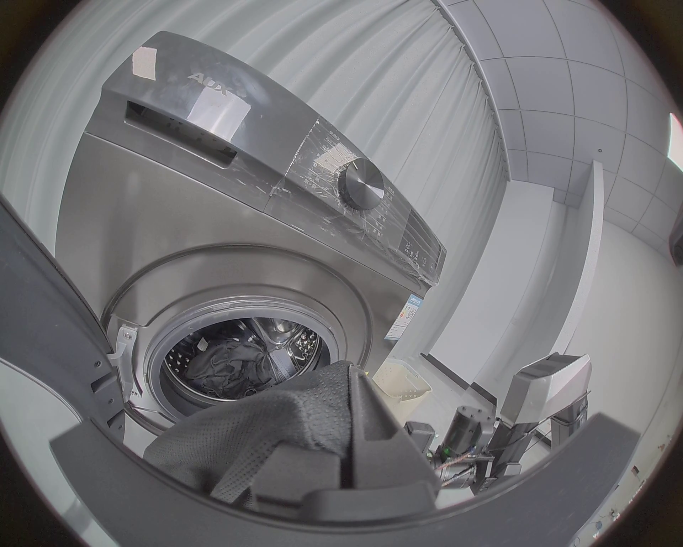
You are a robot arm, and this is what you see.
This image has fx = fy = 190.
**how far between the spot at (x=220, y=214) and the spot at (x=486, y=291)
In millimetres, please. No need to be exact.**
2568

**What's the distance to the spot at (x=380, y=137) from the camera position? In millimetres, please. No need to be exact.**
772

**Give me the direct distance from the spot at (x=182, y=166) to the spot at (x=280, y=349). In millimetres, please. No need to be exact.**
609

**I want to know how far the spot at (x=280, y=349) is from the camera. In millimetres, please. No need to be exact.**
598

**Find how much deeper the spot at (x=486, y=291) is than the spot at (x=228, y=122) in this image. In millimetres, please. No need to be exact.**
1764

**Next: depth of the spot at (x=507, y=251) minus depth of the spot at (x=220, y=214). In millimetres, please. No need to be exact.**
1642

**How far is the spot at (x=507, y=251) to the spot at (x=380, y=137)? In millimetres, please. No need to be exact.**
2158

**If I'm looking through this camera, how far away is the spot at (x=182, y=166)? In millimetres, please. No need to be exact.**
115

